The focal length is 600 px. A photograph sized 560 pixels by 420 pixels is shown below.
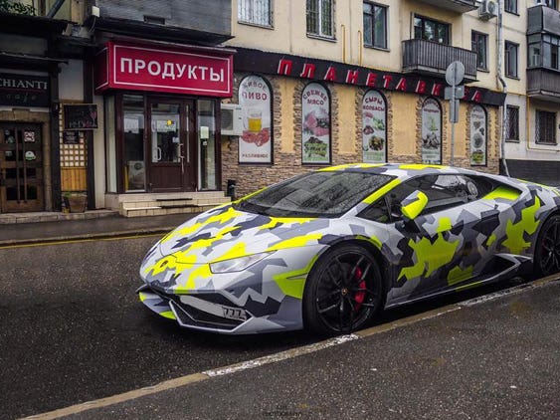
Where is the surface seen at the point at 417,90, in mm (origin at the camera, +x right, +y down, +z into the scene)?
(5184, -4526, 22475)

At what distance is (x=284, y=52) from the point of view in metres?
18.6

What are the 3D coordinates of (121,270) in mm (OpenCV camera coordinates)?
(-1895, 721, 7220)

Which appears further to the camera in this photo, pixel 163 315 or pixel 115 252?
pixel 115 252

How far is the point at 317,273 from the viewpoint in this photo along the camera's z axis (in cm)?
422

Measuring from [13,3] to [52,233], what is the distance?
263 inches

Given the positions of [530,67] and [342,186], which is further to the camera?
[530,67]

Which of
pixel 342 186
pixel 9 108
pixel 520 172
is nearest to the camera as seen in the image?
pixel 342 186

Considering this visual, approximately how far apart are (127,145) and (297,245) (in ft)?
39.3

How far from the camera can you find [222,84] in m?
16.3

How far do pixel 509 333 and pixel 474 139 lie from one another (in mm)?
22486

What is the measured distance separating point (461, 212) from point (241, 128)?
1261 cm

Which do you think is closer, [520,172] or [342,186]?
[342,186]

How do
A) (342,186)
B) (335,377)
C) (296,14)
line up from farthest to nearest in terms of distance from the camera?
(296,14), (342,186), (335,377)

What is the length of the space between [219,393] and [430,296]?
93.7 inches

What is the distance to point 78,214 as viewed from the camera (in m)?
13.9

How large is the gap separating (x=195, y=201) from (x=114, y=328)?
1114 cm

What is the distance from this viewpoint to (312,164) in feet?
64.7

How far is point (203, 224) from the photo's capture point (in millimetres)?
4982

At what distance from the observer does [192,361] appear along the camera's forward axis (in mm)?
3906

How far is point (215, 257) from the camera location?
13.8 feet

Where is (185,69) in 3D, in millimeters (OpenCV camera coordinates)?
(-2458, -3665, 15642)

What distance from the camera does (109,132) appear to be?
50.2 feet
